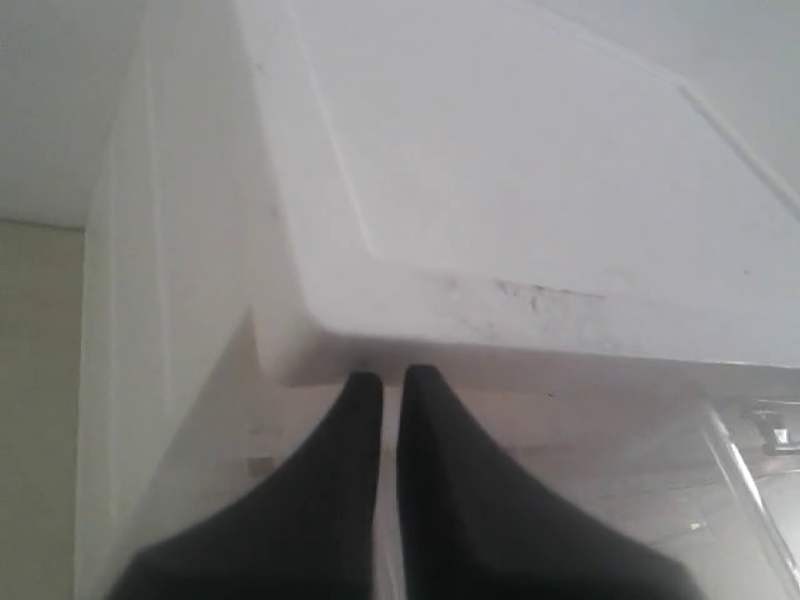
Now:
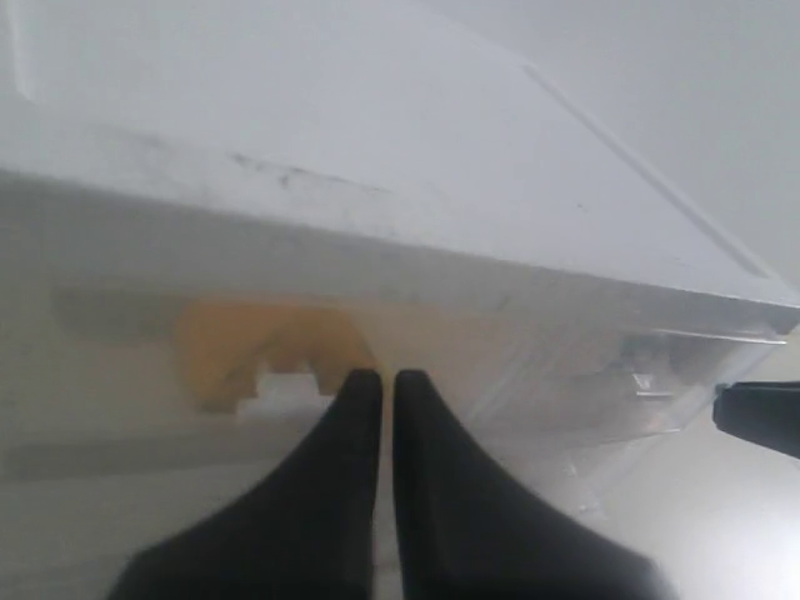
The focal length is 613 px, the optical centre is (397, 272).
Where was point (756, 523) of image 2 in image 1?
out of view
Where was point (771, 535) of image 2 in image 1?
out of view
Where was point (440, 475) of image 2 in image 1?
on the gripper
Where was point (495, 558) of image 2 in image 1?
on the gripper
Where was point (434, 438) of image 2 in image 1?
on the gripper
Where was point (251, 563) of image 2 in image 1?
on the gripper
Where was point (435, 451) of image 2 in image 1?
on the gripper
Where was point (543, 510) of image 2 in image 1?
on the gripper
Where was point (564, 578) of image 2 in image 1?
on the gripper
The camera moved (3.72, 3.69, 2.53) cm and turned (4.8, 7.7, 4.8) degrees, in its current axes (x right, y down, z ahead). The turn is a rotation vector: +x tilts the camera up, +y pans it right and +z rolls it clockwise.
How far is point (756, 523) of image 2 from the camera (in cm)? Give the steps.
Same point in image 1: out of view, so can't triangulate
Depth ≈ 57.9 cm
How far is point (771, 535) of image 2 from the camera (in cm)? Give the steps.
Same point in image 1: out of view, so can't triangulate
Depth ≈ 57.6 cm
